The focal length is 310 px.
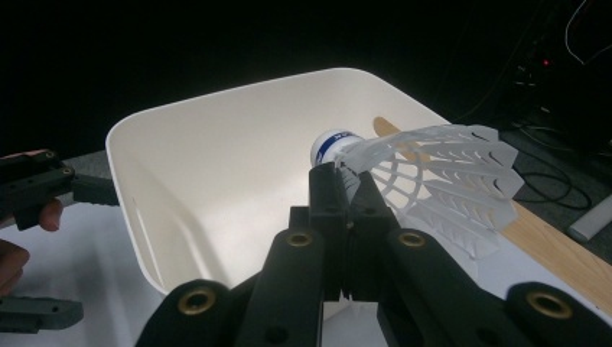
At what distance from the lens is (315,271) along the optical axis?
62 mm

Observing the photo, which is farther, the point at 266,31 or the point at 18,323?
the point at 266,31

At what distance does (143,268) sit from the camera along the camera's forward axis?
0.501ft

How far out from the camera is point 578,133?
1.390 meters

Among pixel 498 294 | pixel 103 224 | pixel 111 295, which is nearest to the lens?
pixel 111 295

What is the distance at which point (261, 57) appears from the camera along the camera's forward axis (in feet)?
4.252

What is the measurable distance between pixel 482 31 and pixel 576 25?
1.821ft

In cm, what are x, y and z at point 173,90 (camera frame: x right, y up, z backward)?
(-50.2, 31.5, -119.6)

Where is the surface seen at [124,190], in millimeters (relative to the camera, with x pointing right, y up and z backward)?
(-120, -11, -208)

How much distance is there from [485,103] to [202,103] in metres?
1.371

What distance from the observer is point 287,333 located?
1.90 inches

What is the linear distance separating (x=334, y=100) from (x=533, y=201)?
4.420ft

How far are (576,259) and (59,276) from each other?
1.879 feet

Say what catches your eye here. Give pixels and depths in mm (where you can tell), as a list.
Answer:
- held shuttlecock (425,174)
- bin (217,166): 329 mm

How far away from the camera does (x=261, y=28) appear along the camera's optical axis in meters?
1.221

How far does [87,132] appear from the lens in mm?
1131

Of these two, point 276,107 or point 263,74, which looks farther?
point 263,74

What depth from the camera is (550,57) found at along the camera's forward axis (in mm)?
1558
